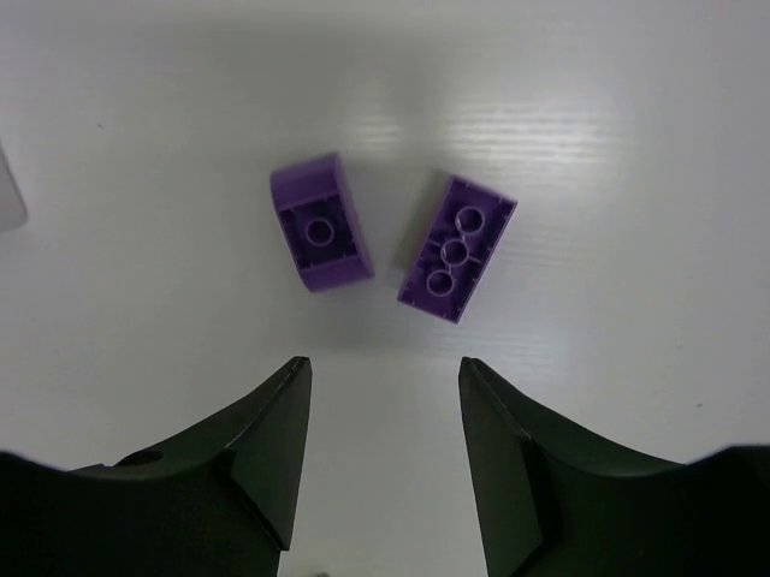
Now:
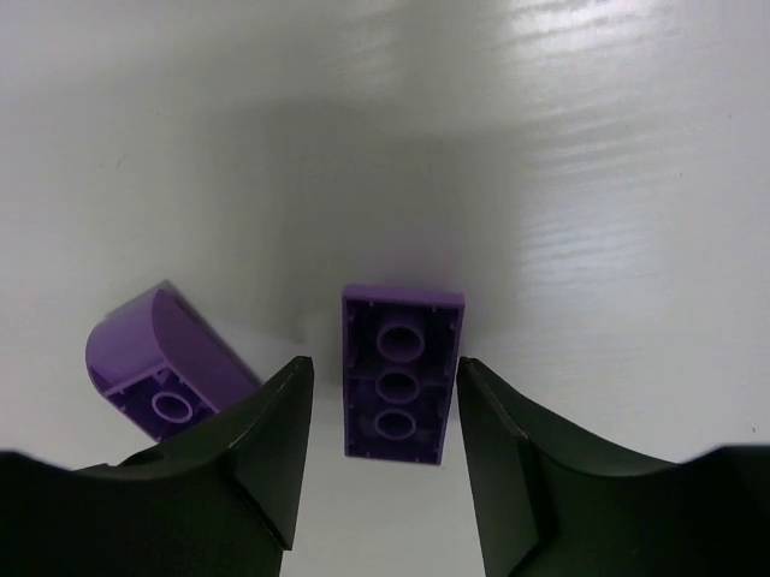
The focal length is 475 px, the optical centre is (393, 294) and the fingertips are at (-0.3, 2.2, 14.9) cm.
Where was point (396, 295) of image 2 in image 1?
[482, 186]
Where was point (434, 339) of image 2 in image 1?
[490, 224]
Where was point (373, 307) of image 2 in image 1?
[467, 188]
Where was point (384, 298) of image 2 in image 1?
[475, 185]
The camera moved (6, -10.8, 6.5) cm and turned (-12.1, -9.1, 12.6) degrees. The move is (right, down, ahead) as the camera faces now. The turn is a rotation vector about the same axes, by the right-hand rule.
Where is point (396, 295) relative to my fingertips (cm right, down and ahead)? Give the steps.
In image 1: (482, 186)
Lens distortion: small
Without the rotation = (482, 186) rotated by (12.1, 9.1, -12.6) degrees = (532, 38)
Parallax in y = 38 − 295 = -257 px
Pixels from centre = 38 − 294 = -256 px
Depth = (focal length × move down − pixels from centre × move ahead) ÷ parallax = (475 × (-10.8) − (-256) × 6.5) ÷ (-257) = (-5130 − (-1664)) ÷ (-257) = -3466 ÷ (-257) = 13.5 cm
Right of the camera = (x − centre x) × depth ÷ focal length = (396 − 393) × 13.5 ÷ 475 = 0.1 cm
Down from the camera = (y − centre y) × depth ÷ focal length = (295 − 294) × 13.5 ÷ 475 = 0.0 cm
Offset = (right, down, depth) − fingertips = (0.1, 0.0, 13.5) − (-0.3, 2.2, 14.9) = (0.4, -2.2, -1.4) cm
Between the fingers? no
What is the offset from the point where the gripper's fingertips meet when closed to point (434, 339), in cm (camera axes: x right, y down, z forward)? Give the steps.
In image 1: (490, 224)
Lens distortion: small
Without the rotation = (490, 224) rotated by (12.1, 9.1, -12.6) degrees = (549, 80)
Parallax in y = 80 − 339 = -259 px
Pixels from centre = 80 − 294 = -214 px
Depth = (focal length × move down − pixels from centre × move ahead) ÷ parallax = (475 × (-10.8) − (-214) × 6.5) ÷ (-259) = (-5130 − (-1391)) ÷ (-259) = -3739 ÷ (-259) = 14.4 cm
Right of the camera = (x − centre x) × depth ÷ focal length = (434 − 393) × 14.4 ÷ 475 = 1.2 cm
Down from the camera = (y − centre y) × depth ÷ focal length = (339 − 294) × 14.4 ÷ 475 = 1.4 cm
Offset = (right, down, depth) − fingertips = (1.2, 1.4, 14.4) − (-0.3, 2.2, 14.9) = (1.5, -0.8, -0.5) cm
Between the fingers? yes
